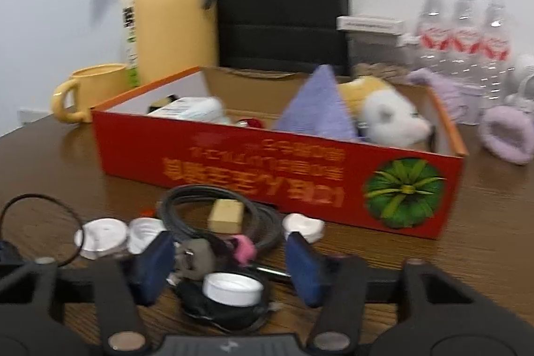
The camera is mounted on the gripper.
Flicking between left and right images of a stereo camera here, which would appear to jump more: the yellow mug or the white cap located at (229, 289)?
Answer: the white cap
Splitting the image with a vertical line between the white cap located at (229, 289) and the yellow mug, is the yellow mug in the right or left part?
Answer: left
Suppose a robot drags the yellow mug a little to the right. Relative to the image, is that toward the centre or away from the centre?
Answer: toward the centre
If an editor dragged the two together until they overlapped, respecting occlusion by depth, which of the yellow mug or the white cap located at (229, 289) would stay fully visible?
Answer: the white cap
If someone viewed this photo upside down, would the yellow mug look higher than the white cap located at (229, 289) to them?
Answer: no
